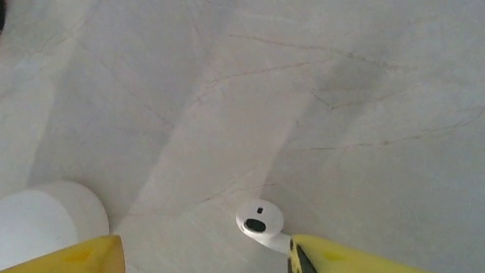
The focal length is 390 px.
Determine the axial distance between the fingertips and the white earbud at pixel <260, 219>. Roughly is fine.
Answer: 3 centimeters
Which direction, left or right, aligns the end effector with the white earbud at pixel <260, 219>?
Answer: Right
